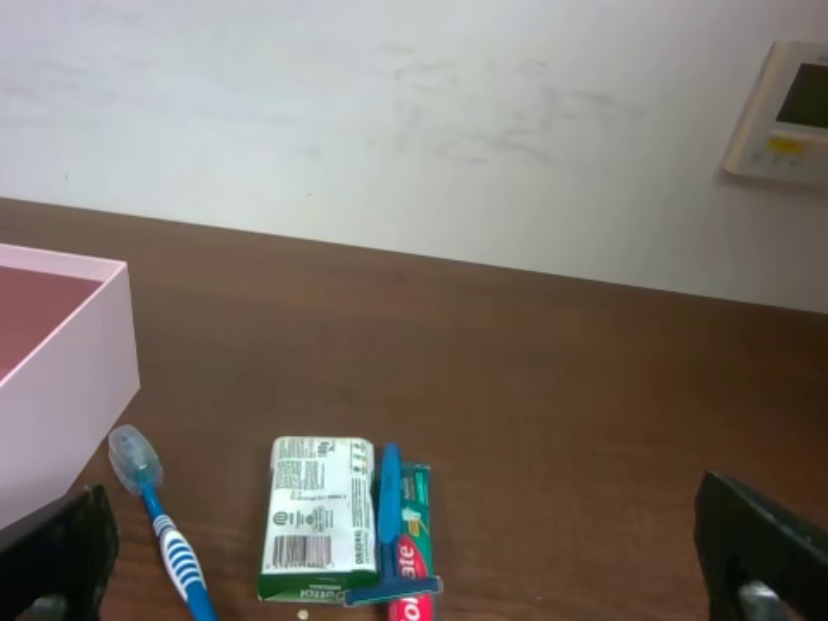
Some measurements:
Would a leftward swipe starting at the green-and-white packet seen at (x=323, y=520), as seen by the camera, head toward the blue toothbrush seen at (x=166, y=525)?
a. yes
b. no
a
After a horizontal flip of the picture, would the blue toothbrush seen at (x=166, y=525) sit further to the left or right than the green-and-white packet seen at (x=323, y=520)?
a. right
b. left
a
